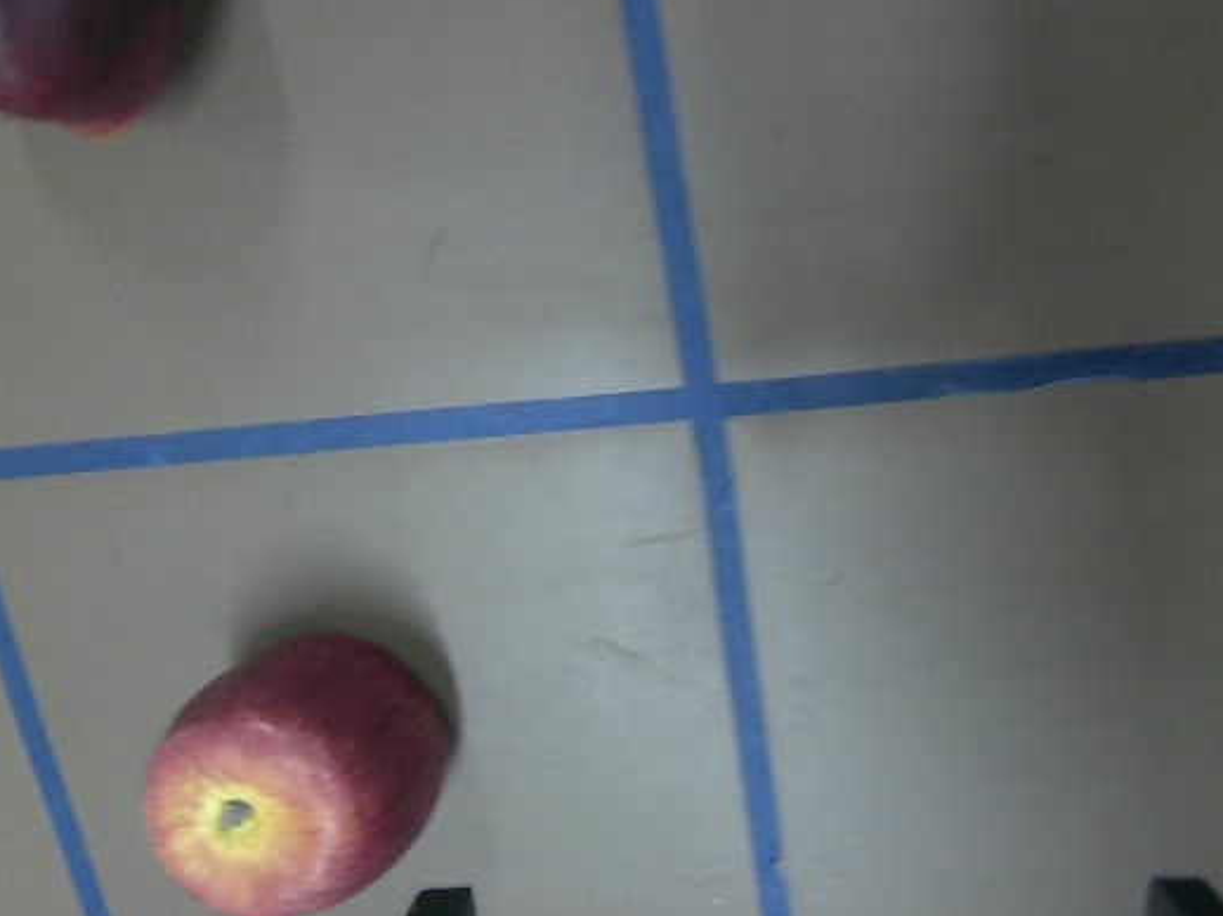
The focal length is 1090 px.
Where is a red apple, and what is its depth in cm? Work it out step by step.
Location: (296, 773)
Endpoints: (204, 687), (386, 869)
Size in pixels = √((386 - 204)² + (869 - 687)²) = 257 px
Physical size ≈ 7.2 cm
Distance = focal length · physical size / size in pixels = 1090 · 7.2 / 257 = 30.5 cm
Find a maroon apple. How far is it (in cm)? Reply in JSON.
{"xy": [76, 29], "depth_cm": 24.6}
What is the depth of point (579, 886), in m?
0.366
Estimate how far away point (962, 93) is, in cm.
28.3
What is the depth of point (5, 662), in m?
0.358
